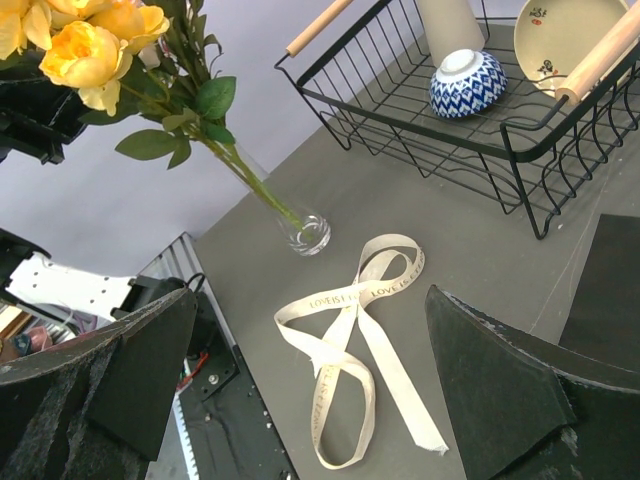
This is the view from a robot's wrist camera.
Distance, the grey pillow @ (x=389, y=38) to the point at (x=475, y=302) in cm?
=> I don't see any grey pillow in this image.
Can you see a cream ribbon?
=> yes
Point to the worktop, then give the depth in cm.
=> (x=470, y=260), 46.8 cm
Can you tell how far the point at (x=63, y=388) is from the camera in cm?
=> The point at (x=63, y=388) lies at roughly 7.1 cm from the camera.
Not the pixel distance, the real one: how far is the point at (x=496, y=212) from the point at (x=0, y=167) in cm?
=> Taking depth into account, the point at (x=496, y=212) and the point at (x=0, y=167) are 76.9 cm apart.
